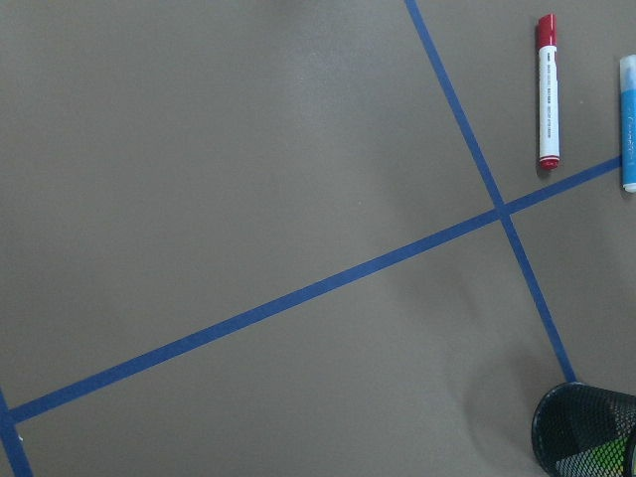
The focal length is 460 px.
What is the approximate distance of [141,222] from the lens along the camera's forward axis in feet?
1.083

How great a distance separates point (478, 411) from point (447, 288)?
10.1cm

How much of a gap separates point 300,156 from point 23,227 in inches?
7.93

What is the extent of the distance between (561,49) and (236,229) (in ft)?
1.154

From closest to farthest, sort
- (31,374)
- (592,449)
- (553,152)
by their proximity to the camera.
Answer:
(31,374), (592,449), (553,152)

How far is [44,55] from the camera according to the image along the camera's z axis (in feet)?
1.083

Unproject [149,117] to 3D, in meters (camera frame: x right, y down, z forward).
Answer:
(-0.125, -0.091, 0.341)

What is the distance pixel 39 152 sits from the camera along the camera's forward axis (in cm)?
32.1

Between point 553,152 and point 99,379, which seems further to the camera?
point 553,152

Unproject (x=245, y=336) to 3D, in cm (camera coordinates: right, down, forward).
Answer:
(-5.3, 7.0, 33.6)

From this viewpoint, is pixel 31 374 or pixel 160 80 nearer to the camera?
pixel 31 374

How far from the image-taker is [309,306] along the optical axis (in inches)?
13.76

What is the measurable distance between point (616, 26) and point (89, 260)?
0.526 meters

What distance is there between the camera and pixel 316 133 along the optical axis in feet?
1.210

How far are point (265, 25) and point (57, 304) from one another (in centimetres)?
26.2

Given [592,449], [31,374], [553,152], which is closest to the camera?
[31,374]

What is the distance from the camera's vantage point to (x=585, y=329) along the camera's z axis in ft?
1.318

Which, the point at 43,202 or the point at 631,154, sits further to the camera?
the point at 631,154

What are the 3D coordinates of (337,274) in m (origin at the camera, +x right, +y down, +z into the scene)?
(0.015, 0.027, 0.357)

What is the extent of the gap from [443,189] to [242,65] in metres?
0.192

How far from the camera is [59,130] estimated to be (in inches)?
12.82

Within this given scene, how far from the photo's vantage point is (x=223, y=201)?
0.345 metres

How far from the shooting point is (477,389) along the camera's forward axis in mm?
372
